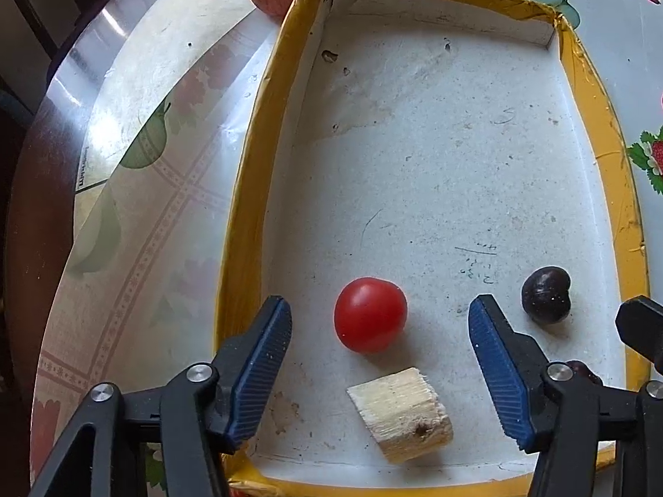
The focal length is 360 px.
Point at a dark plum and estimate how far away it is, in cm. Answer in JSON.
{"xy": [546, 296], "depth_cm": 15.0}
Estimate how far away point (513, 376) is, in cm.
7.6
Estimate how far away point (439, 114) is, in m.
0.213
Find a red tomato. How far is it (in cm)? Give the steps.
Position in the image: (371, 315)
Opposite edges: (334, 307), (405, 325)
Size in the image = sqrt((405 - 334)**2 + (325 - 307)**2) = 73 px
Actual size ~ 3.0 cm
Depth = focal length * actual size / size in the image = 360 * 3.0 / 73 = 14.8 cm
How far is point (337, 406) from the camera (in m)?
0.144
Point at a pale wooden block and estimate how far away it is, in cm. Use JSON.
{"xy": [401, 415], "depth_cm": 11.2}
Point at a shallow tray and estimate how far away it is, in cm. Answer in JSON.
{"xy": [606, 108], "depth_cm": 18.0}
